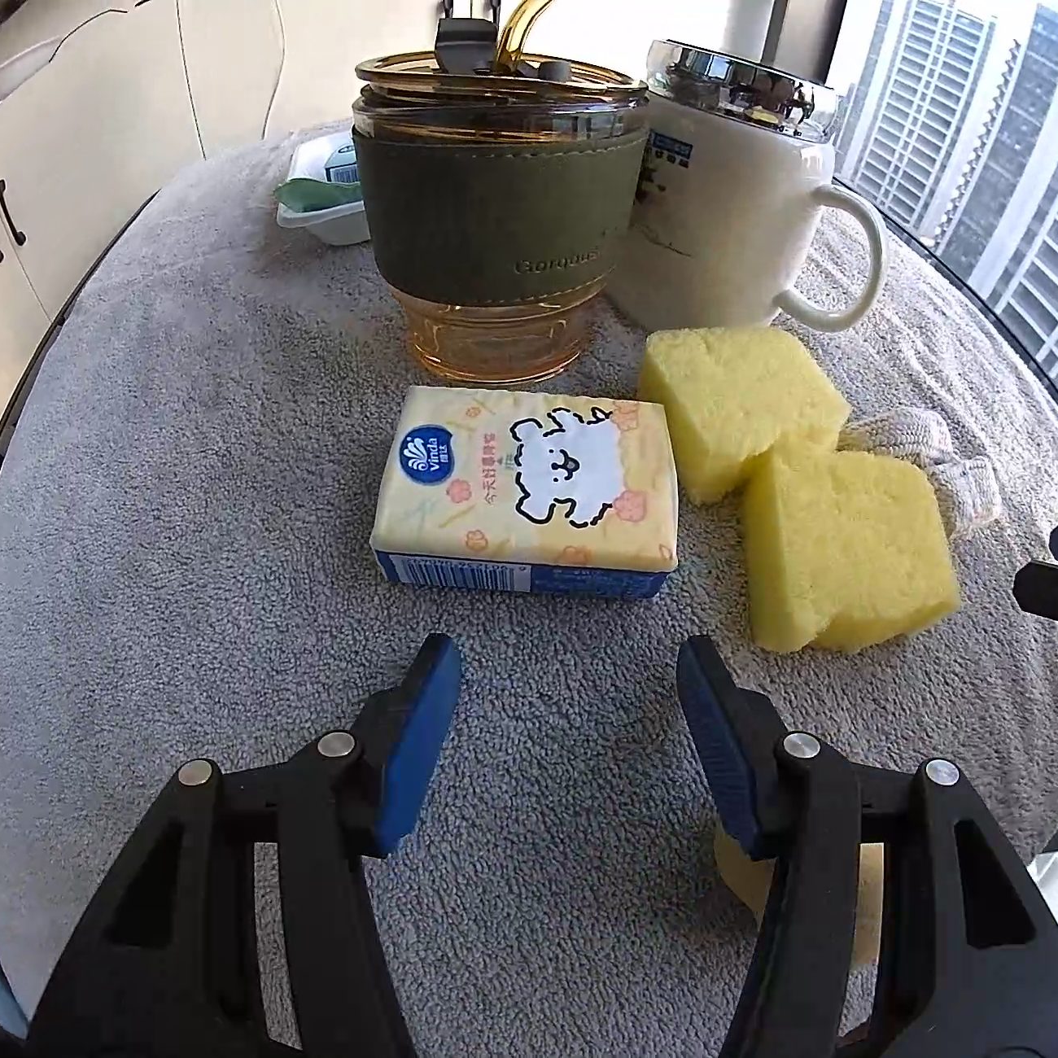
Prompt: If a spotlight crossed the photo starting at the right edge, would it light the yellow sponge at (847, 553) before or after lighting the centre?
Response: Before.

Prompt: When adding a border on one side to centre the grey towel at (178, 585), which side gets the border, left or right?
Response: Left.

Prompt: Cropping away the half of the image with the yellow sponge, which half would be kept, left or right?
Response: Left.

